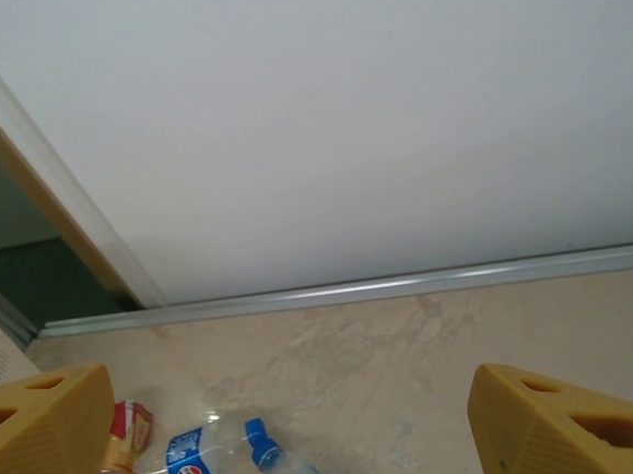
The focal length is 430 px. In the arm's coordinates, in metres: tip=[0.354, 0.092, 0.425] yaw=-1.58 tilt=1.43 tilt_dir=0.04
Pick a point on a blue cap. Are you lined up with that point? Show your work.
Blue cap: at (266, 452)
Going straight down, the gripper lands: below the image
Offset right in the image ≈ -0.161 m
Offset up in the image ≈ 0.189 m
Image right, in the arm's axes = (cos(yaw), sin(yaw)) = (cos(-1.58), sin(-1.58)) = (-0.009, -1.000)
Image up, in the arm's axes = (-sin(yaw), cos(yaw)) = (1.000, -0.009)
Move = offset right × image right + offset up × image up = -0.161 × (-0.009, -1.000) + 0.189 × (1.000, -0.009) = (0.190, 0.159) m
New position = tip + move = (0.354, 0.092) + (0.190, 0.159) = (0.544, 0.251) m
Length of the move = √(0.190² + 0.159²) = 0.248 m
Lined up (within 0.02 m)? 0.248 ≥ 0.02, so no
